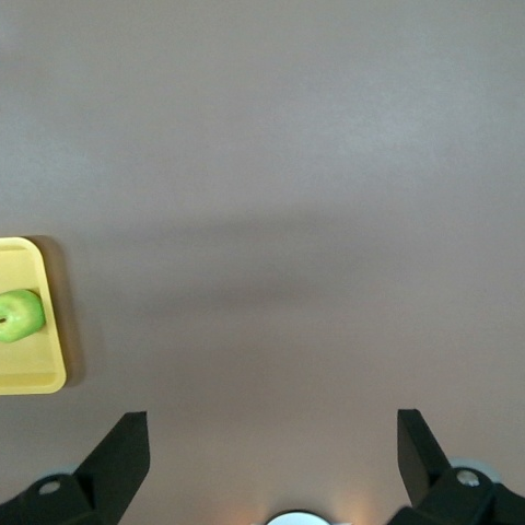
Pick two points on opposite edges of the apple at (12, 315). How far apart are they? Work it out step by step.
Actual span ≈ 7.5 cm
Edges: (1, 293), (23, 338)
Span in the image = sqrt((23 - 1)^2 + (338 - 293)^2) = 50 px
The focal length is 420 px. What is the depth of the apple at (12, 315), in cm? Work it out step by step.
Depth = focal length * actual span / span in the image = 420 * 7.5 / 50 = 63.0 cm
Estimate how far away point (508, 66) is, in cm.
57.5
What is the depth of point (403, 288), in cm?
65.2
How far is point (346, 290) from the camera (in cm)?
65.9
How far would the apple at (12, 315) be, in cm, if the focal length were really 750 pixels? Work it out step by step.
Depth = focal length * actual span / span in the image = 750 * 7.5 / 50 = 112.5 cm
